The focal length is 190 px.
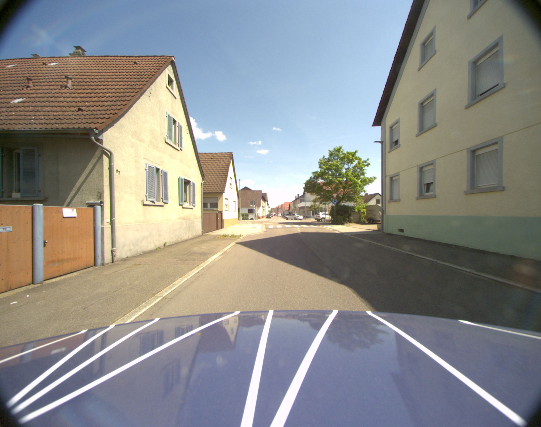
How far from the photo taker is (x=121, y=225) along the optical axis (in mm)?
6288

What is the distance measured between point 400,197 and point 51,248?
589 inches

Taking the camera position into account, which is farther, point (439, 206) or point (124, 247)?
point (439, 206)

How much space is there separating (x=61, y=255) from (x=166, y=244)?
421 cm

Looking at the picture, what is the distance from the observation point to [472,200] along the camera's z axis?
23.7ft

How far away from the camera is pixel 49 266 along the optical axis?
4372 millimetres

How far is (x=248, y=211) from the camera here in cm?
5083

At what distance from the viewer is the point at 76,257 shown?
4.97 meters

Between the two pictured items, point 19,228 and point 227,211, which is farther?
point 227,211

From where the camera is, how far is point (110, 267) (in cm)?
573

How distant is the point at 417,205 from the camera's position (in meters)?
10.1

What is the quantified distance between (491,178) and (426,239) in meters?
3.72

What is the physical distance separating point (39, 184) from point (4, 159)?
1.32 metres

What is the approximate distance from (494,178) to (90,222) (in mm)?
13021

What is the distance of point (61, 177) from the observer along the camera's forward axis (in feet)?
18.0

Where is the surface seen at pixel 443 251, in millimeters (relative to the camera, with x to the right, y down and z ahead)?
(6781, 1423, 7476)

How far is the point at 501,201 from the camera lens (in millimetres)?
6289

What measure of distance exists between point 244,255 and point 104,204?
4.76 metres

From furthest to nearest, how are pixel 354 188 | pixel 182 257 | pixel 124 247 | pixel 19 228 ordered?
pixel 354 188 > pixel 182 257 > pixel 124 247 > pixel 19 228

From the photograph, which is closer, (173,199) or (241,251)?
(241,251)

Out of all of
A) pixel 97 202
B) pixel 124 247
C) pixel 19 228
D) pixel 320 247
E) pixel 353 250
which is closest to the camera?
pixel 19 228

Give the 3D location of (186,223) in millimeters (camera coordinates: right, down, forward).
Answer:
(-4873, 426, 10838)

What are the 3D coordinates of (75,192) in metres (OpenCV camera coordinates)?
(-5.68, -0.67, 5.50)
